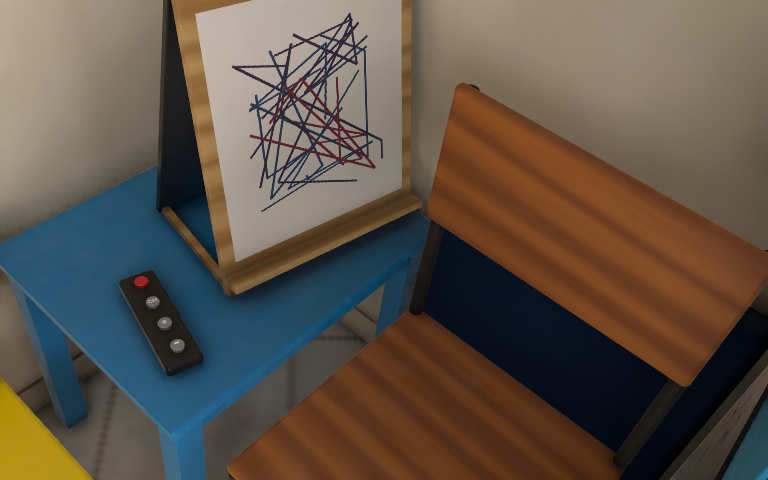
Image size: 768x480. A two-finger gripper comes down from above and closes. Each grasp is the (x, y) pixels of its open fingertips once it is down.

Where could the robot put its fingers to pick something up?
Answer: [[133, 333], [185, 313]]

